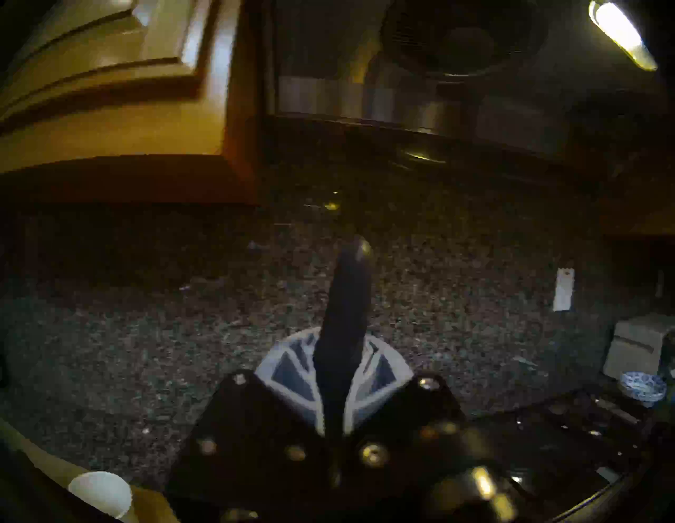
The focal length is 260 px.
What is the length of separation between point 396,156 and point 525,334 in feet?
1.715

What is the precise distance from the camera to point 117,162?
20.5 centimetres

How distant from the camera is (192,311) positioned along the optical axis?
18.53 inches

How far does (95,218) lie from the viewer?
43.4cm

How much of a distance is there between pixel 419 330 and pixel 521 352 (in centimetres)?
29.5

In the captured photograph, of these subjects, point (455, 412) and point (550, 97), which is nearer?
point (455, 412)

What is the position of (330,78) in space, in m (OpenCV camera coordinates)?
(-0.005, -0.287, 0.381)

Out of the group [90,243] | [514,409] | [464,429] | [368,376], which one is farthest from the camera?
[514,409]

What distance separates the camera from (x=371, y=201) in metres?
0.500

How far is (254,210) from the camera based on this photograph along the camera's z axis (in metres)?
0.474

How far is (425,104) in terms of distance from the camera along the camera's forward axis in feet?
1.365

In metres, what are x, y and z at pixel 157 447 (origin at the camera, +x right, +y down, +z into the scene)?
(-0.328, 0.352, 0.396)

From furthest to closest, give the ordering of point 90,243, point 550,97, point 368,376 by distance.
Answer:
point 90,243, point 550,97, point 368,376

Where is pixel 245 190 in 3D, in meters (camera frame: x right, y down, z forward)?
(-0.120, -0.094, 0.345)

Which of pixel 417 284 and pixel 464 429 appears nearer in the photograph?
pixel 464 429

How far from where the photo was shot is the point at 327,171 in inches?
19.11

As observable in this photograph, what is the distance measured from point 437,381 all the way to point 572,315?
2.637 feet

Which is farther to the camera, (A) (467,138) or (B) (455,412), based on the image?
(A) (467,138)

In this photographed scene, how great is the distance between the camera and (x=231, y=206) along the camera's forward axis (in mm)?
468

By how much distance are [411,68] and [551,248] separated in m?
0.535

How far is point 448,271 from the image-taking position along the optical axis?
0.530 meters

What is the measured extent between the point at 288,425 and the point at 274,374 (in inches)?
0.95

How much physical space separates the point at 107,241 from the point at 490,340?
839 millimetres
